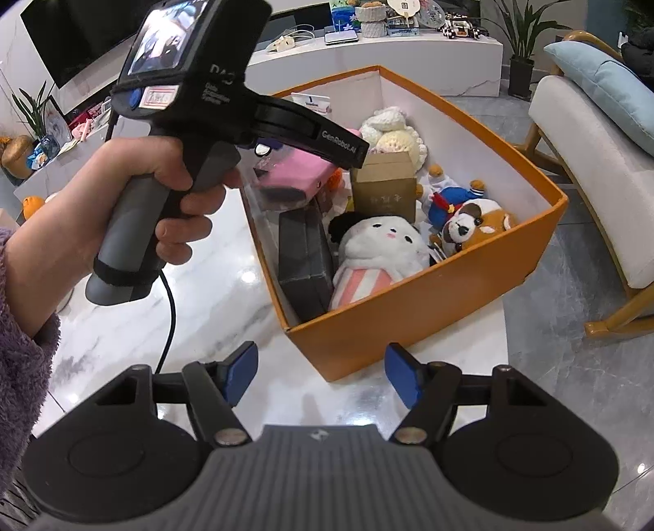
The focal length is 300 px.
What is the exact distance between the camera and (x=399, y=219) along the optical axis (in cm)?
25.0

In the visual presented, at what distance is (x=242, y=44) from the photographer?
10.9cm

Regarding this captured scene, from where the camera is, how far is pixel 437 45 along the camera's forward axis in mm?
975

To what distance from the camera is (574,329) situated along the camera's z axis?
0.571 meters

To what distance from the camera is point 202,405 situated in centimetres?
6.6

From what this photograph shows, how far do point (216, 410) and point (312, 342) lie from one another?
11.3 centimetres

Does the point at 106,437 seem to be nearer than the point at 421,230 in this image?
Yes

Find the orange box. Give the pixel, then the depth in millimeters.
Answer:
[429, 322], 226 millimeters

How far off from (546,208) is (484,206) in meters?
0.062

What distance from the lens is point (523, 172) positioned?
197mm

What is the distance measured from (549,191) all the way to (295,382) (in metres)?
0.261

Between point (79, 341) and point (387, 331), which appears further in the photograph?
point (79, 341)

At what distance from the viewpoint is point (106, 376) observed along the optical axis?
28.5 centimetres

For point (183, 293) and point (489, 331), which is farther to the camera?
point (183, 293)

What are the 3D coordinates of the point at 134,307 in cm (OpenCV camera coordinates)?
(-24.0, 4.1, 33.5)

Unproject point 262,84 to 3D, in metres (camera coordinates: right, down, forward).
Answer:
(-0.274, -0.852, 1.164)

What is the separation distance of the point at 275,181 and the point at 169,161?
11.0 centimetres

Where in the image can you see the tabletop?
(229, 294)

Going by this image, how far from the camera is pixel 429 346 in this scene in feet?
0.828
